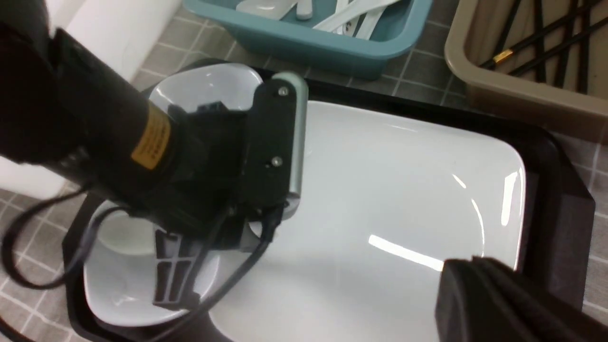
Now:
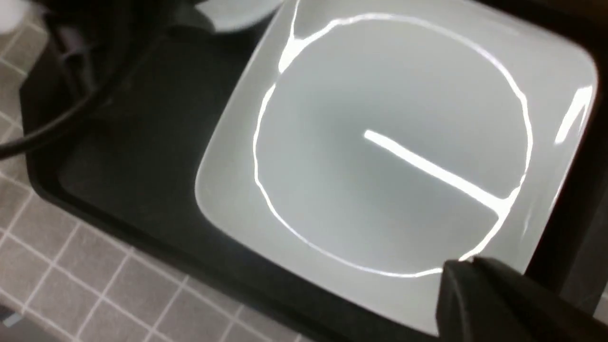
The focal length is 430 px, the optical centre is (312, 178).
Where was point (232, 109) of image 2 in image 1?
hidden
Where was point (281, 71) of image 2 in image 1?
hidden
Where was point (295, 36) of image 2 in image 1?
hidden
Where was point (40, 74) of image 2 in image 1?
[80, 230]
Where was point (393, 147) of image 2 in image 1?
[374, 246]
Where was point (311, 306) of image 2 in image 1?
out of view
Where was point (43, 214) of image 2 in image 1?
out of view
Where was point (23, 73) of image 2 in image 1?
[63, 231]
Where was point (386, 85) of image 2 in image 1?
[359, 196]
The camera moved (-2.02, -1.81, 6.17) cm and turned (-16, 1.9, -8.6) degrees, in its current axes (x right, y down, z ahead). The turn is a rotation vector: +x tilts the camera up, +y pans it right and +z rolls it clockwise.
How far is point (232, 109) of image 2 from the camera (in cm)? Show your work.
Match in image 1: hidden, so can't triangulate
Depth by eye: about 33.3 cm
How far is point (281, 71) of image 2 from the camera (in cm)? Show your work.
Match in image 1: hidden, so can't triangulate
Depth by eye: about 33.9 cm
